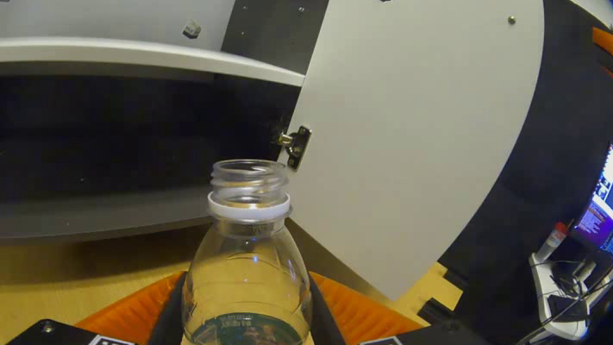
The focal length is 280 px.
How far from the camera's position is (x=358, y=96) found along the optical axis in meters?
0.27

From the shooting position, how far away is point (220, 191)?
10.7cm

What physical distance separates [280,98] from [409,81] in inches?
7.06

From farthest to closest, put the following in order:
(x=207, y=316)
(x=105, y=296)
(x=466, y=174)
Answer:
(x=105, y=296)
(x=466, y=174)
(x=207, y=316)

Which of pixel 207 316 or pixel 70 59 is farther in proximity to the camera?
pixel 70 59

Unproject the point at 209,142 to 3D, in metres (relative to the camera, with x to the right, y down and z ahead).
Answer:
(-0.170, -0.060, 0.460)

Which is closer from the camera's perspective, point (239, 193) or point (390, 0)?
point (239, 193)

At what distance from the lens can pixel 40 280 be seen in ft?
0.63

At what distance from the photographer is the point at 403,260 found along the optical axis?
246mm

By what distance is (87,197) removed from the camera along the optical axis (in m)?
0.23

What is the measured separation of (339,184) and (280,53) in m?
0.23

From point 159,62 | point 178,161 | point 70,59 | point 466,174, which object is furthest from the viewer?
point 178,161

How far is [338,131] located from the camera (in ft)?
0.95

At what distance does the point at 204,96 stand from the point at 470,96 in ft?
1.47

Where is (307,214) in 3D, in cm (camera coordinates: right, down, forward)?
(0.2, 5.6, 32.3)

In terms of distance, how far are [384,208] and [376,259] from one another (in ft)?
0.20

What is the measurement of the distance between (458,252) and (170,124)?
2.110 feet

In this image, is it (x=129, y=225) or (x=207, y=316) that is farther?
(x=129, y=225)

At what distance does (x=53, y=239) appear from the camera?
0.553 feet

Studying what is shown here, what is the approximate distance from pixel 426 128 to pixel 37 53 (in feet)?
1.06

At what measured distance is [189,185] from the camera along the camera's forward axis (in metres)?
0.33

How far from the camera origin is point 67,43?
0.12 meters

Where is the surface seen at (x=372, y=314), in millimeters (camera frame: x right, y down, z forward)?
(33, 71, 107)
